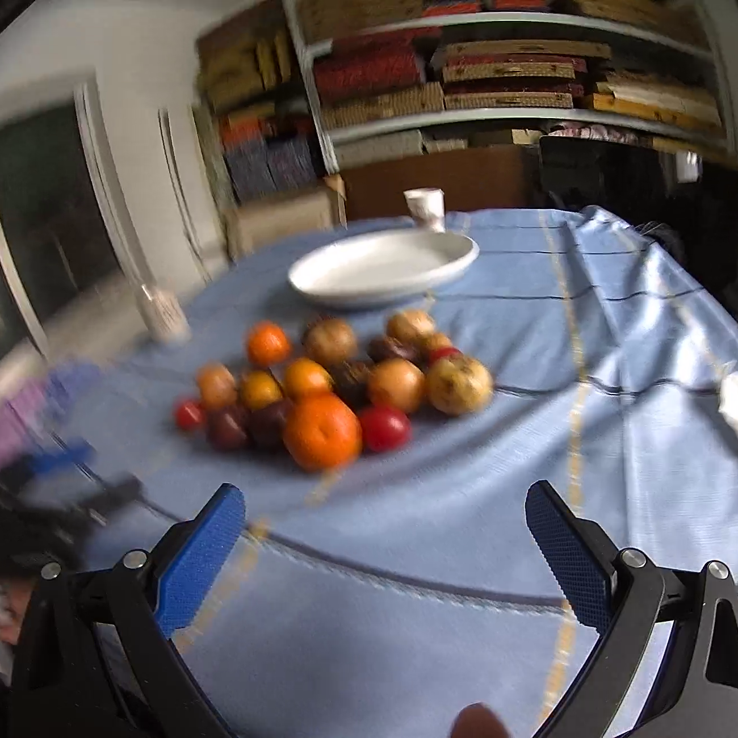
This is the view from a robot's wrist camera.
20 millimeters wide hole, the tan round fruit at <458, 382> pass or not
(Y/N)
N
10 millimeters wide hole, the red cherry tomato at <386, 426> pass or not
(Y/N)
N
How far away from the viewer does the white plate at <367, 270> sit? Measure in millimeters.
Looks like 502 millimeters.
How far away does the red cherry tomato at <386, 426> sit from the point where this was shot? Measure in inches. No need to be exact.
9 inches.
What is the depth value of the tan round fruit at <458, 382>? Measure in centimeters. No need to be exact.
It's 22 centimeters away.
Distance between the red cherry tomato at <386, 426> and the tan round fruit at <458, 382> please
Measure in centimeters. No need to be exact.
~5 centimeters
